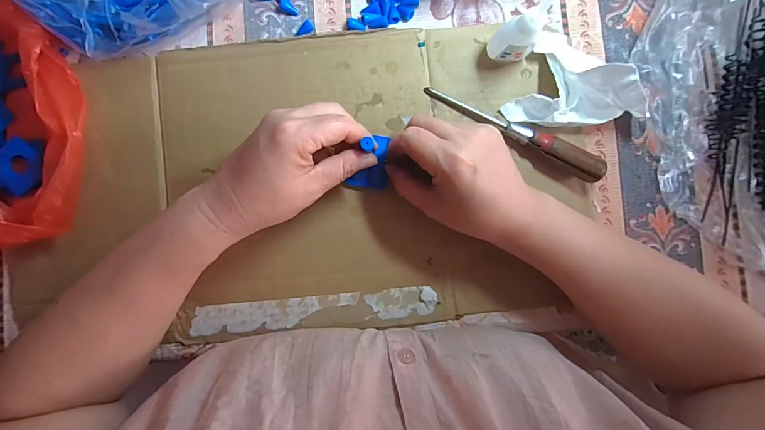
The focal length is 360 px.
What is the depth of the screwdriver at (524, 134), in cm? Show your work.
Edges: (424, 88), (605, 175)
Actual span across the line of sight ~ 16.6 cm
Span in pixels = sqrt((605 - 424)**2 + (175 - 88)**2) = 201 px
Distance = focal length * actual span / span in pixels = 360 * 16.6 / 201 = 29.7 cm
